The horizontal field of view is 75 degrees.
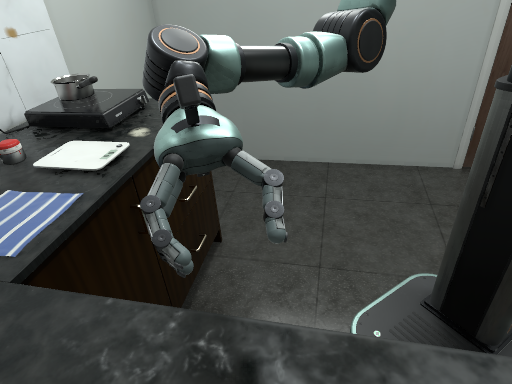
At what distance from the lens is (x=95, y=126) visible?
116.7 centimetres

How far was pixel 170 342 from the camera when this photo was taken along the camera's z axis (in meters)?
0.464

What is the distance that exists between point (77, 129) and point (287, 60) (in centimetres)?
99.6

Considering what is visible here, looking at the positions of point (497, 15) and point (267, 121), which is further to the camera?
point (267, 121)

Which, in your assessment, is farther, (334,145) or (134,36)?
(334,145)

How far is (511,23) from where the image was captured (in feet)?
5.912

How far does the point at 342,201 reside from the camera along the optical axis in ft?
6.713

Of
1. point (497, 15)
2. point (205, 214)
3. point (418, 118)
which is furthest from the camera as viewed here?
point (418, 118)

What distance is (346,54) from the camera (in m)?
0.518

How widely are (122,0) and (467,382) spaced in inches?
85.85

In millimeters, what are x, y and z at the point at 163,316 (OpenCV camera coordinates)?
(-138, 186, 501)

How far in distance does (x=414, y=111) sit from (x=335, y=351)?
2.071 meters

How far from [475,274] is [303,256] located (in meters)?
0.855

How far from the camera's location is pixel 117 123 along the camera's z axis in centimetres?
119.9

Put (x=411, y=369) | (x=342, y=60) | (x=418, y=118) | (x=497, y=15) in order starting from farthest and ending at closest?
(x=418, y=118), (x=497, y=15), (x=342, y=60), (x=411, y=369)

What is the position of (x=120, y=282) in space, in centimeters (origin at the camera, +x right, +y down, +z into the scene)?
(-37.7, 25.1, 93.4)

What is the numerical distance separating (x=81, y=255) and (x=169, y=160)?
1.944 ft

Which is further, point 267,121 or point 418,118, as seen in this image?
point 267,121

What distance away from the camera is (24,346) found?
0.474 m

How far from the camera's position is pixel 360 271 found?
156.5cm

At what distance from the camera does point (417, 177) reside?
221.8 centimetres

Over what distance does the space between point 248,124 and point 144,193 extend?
60.42 inches

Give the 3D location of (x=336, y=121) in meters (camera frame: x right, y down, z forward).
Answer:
(0.550, -0.482, 2.296)
